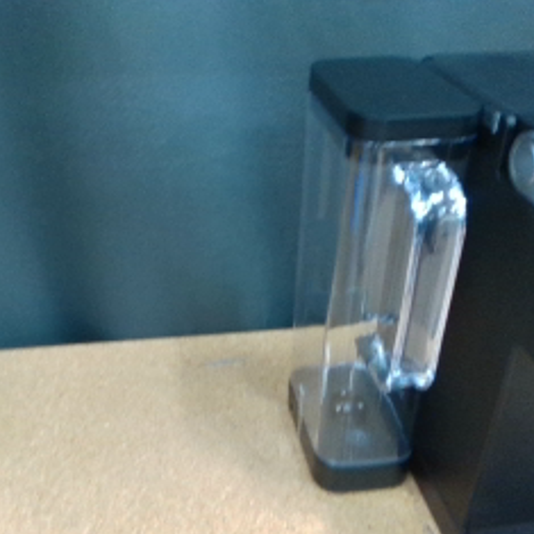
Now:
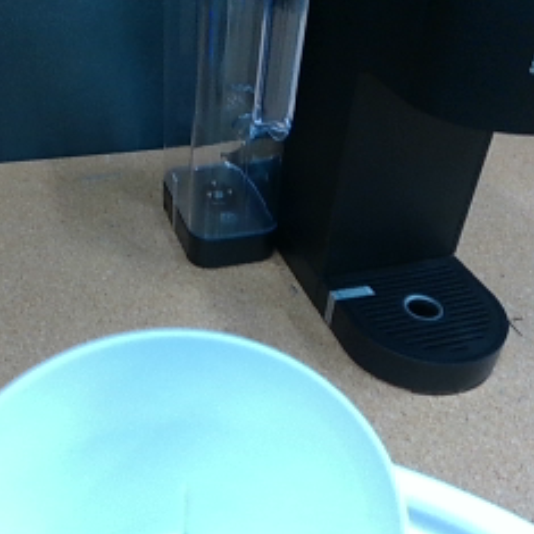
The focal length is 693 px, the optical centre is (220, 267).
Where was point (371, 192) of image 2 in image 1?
[524, 451]
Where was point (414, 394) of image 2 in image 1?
out of view
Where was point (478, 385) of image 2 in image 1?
out of view
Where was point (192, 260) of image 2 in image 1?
[316, 479]
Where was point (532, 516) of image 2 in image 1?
out of view
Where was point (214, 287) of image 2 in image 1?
[340, 520]
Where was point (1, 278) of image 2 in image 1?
[120, 488]
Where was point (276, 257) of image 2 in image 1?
[409, 483]
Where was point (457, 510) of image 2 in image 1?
out of view
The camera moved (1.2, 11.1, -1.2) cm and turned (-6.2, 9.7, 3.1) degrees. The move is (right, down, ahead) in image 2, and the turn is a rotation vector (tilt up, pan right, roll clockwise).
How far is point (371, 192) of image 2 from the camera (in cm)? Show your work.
Match in image 1: (524, 451)
Lens distortion: small
With the camera's turn undone = (524, 451) rotated by (6.2, -9.7, -3.1) degrees = (395, 352)
Parallax in y = 352 - 192 = 160 px
Pixels from centre = 352 - 267 = 85 px
Depth = (focal length * move down - pixels from centre * move ahead) / parallax = (693 * 11.1 - 85 * (-1.2)) / 160 = (7692.3 - (-102)) / 160 = 7794.3 / 160 = 48.7 cm
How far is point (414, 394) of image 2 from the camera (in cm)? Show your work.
Match in image 1: out of view, so can't triangulate
Depth by eye: about 47.5 cm
